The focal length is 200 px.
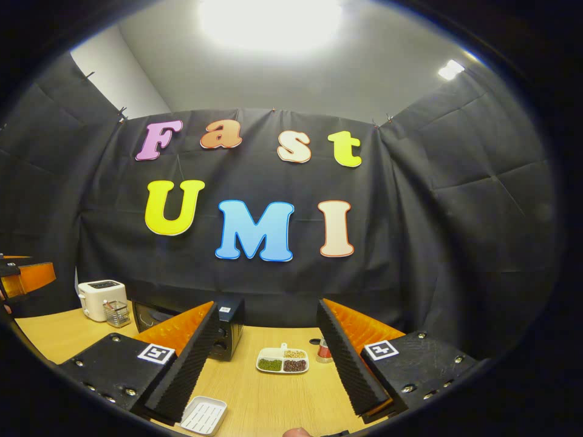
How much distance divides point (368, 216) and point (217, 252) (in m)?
0.73

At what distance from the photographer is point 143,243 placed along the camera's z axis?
0.72m

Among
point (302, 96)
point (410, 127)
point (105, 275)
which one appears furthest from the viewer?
point (302, 96)

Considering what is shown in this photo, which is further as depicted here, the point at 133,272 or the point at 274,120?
the point at 274,120

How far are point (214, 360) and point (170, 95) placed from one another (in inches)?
116.70

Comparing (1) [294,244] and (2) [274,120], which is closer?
(1) [294,244]

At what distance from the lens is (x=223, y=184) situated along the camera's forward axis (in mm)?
863

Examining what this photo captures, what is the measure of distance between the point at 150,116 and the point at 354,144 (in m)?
1.34

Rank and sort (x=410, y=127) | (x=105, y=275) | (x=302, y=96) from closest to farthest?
(x=105, y=275) < (x=410, y=127) < (x=302, y=96)

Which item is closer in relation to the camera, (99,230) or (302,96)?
(99,230)

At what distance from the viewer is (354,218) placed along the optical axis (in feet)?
2.98

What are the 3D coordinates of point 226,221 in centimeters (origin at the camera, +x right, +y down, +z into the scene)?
(-27.9, 1.6, 81.6)

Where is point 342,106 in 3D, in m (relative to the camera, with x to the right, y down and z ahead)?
(0.695, -1.571, 2.012)

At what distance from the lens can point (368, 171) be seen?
1.01m

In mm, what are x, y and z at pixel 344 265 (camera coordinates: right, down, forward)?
(243, 236, 836)

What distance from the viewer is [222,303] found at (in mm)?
529

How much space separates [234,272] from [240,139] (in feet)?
2.51

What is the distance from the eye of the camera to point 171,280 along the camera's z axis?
70.9cm

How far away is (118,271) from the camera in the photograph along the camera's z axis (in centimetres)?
65.8

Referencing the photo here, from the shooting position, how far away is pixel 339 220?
89.3 cm

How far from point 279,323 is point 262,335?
130 millimetres

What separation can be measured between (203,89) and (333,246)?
2.45 metres

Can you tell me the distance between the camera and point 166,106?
71.98 inches
